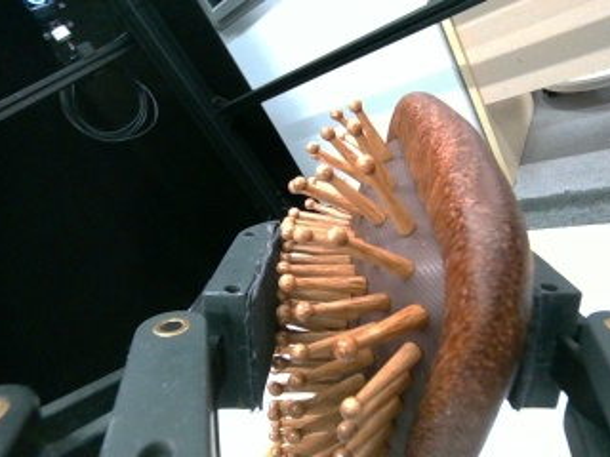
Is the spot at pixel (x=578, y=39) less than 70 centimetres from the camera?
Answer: no
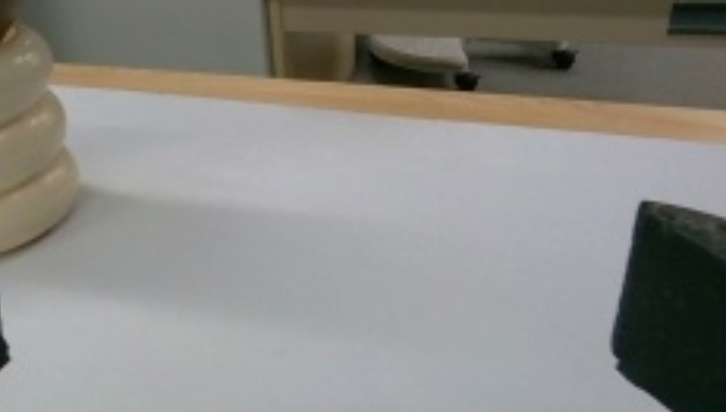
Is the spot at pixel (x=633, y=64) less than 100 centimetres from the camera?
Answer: no
